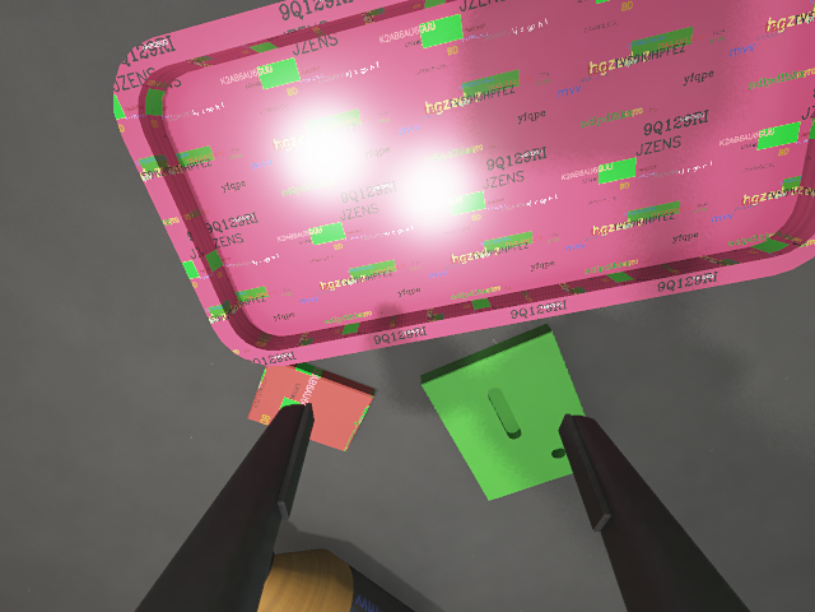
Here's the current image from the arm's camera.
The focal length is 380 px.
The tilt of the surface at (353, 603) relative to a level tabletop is 84 deg.
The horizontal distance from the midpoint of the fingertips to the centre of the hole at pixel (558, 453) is 114 mm.
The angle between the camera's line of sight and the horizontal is 66 deg.
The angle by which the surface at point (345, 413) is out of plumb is 90 deg.
